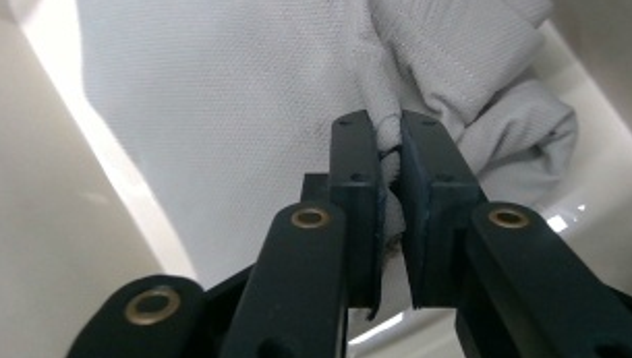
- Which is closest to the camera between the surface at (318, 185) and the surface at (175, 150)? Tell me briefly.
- The surface at (318, 185) is the nearer one.
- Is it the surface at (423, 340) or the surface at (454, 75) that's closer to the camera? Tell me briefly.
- The surface at (454, 75), it seems.
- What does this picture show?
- A black two-jawed gripper is pinching a grey cloth that lies in a shiny white container or basin.
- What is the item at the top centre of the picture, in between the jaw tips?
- A grey textured cloth.
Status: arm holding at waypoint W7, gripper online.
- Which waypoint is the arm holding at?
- W7
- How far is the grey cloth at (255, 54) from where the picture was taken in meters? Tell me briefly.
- I'd estimate 0.12 m.
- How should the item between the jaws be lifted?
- Pinch a fold firmly and lift slowly.
